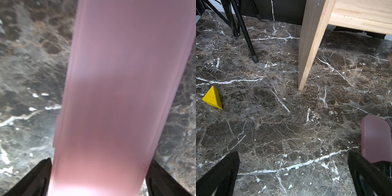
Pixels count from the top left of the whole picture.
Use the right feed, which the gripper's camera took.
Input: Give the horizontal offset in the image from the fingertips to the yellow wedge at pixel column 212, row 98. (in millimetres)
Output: Left by 199mm.
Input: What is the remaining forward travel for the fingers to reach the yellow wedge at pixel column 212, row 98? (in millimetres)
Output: 171mm.
